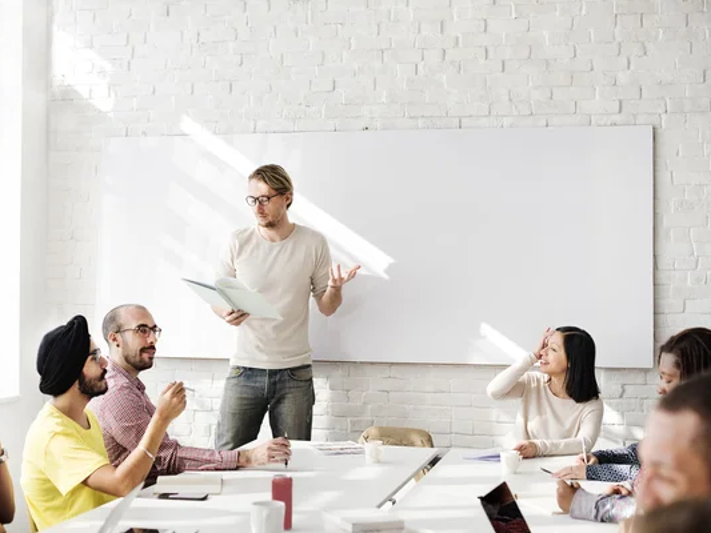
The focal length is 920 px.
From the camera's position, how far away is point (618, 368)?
15.8 ft

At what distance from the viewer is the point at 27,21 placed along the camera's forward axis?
5.32 meters

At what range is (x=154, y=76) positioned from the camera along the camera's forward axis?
5366 millimetres

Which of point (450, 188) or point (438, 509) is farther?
point (450, 188)

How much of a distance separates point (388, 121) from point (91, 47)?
73.3 inches

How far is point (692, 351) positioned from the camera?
3.09 m

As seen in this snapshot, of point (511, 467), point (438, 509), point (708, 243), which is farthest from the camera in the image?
point (708, 243)

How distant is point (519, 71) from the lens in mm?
4959

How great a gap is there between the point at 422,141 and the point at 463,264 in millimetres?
707

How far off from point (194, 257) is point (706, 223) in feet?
9.15

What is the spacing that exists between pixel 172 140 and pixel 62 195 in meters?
0.77

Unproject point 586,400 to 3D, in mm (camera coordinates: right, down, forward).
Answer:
(996, 579, 3980)

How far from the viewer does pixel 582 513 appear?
2622mm

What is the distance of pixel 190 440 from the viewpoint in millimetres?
5302

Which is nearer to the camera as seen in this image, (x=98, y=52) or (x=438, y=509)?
(x=438, y=509)

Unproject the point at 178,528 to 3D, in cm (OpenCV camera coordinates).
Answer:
(-47, 70, 243)

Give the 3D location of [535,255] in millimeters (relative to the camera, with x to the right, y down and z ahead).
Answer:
(960, -60, 4909)

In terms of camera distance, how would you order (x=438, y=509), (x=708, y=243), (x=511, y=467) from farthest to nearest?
(x=708, y=243) → (x=511, y=467) → (x=438, y=509)

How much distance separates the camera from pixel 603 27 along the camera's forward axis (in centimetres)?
489

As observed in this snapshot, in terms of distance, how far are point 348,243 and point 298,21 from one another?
1.29 meters

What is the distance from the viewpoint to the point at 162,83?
536cm

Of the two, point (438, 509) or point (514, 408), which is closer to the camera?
point (438, 509)

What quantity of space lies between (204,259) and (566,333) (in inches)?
85.3
